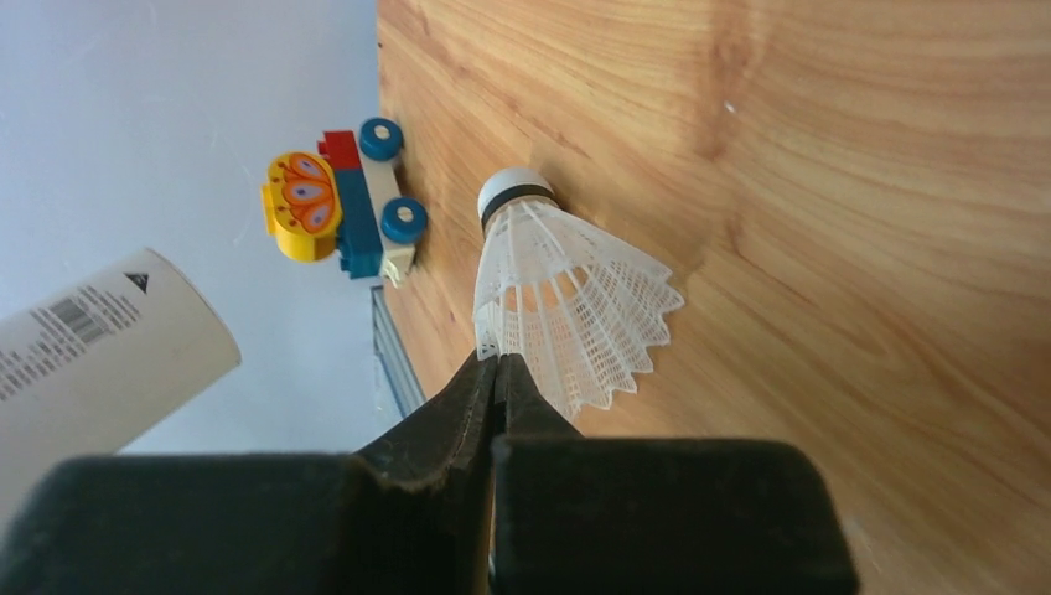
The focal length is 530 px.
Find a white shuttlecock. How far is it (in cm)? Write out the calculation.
Pixel: (574, 294)
Endpoints: (483, 247), (651, 370)
Apparent size = sqrt((651 - 483)^2 + (370 - 247)^2) = 208 px
True size: about 6.2 cm
Distance = focal length * true size / apparent size = 530 * 6.2 / 208 = 15.8 cm
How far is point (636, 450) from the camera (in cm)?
3.5
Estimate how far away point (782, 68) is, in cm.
9.7
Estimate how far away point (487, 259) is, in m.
0.164
